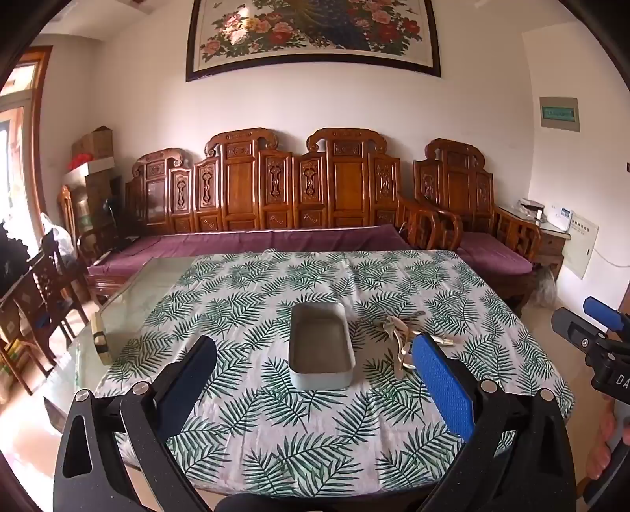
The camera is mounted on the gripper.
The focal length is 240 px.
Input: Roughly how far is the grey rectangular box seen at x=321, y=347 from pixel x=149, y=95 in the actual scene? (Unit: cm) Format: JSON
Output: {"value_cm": 213.0}
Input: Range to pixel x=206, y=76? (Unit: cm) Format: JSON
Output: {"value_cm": 118.5}
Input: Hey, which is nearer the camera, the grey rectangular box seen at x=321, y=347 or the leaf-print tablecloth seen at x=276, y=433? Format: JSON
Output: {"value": "leaf-print tablecloth"}
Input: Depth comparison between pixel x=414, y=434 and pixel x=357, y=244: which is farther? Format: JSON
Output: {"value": "pixel x=357, y=244"}
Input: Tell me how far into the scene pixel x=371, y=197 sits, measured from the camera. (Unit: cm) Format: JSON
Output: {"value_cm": 148.6}
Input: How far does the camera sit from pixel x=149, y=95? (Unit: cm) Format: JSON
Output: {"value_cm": 119.3}
